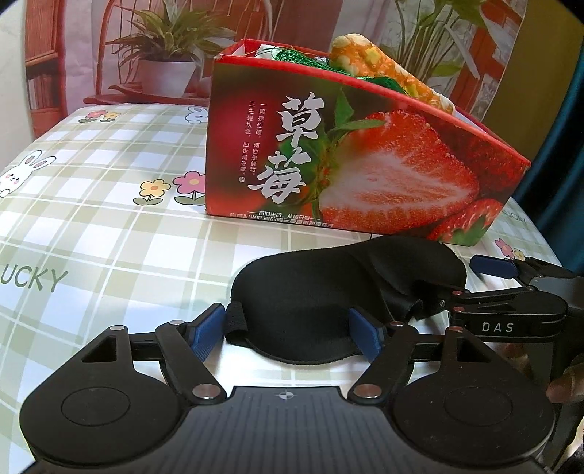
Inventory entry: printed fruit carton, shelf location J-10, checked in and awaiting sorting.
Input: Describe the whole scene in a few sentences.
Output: A red box with strawberries printed on it stands on a pale checked tablecloth decorated with flowers and rabbits, with a folded dark item lying in front of it. Black gripper parts show along the bottom and right edges. Potted plants and reddish wooden chairs are visible in the background.
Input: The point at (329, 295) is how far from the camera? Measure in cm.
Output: approximately 16 centimeters
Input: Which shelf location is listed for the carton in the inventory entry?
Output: The listed shelf location is J-10.
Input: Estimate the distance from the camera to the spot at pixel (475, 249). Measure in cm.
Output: approximately 26 centimeters
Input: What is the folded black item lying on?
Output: The checked tablecloth
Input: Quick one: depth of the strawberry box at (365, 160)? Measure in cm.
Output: approximately 18 centimeters
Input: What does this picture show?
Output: It shows black gripper parts near a folded dark item and a red strawberry-printed box on a table with a checked cover.
